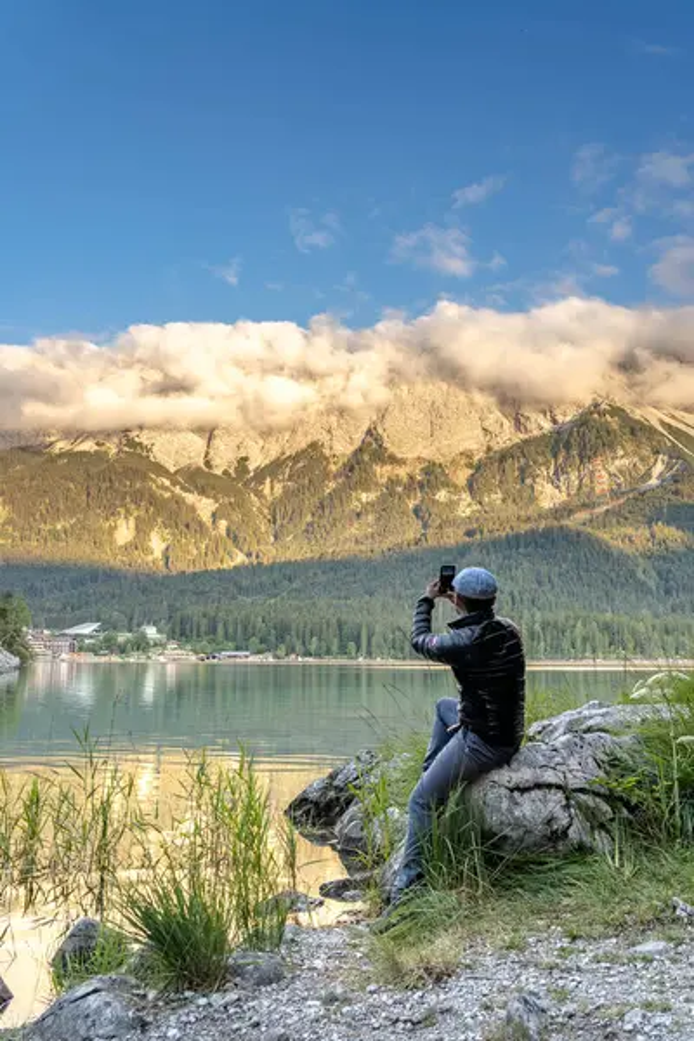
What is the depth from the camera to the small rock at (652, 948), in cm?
643.8
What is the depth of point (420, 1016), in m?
5.742
